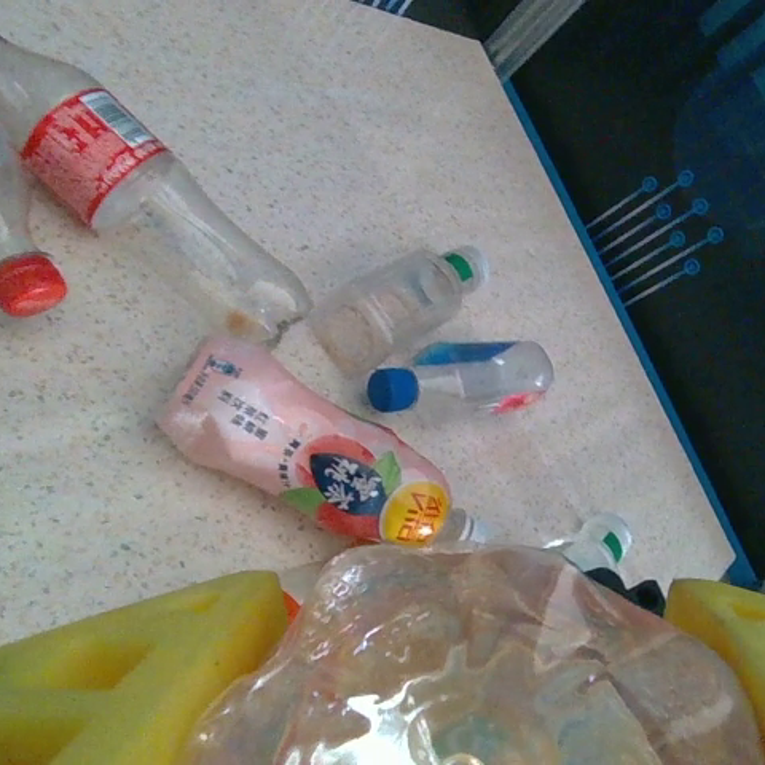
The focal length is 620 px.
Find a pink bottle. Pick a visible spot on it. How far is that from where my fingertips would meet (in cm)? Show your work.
Where the fingertips would meet: pixel (470, 609), depth ≈ 9.3 cm
Pink bottle: pixel (236, 415), depth ≈ 31.7 cm
Ahead = object depth − fingertip depth = 31.7 − 9.3 = 22.4 cm
Right of the fingertips ≈ -11.6 cm
Down from the fingertips ≈ -1.7 cm
Straight-line distance = √(ahead² + right² + down²) = √(22.4² + (-11.6)² + (-1.7)²) = 25.3 cm
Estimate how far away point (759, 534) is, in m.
0.719
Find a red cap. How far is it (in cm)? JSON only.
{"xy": [24, 282], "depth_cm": 28.6}
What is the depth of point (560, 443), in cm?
57.0
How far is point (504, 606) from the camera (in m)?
0.076
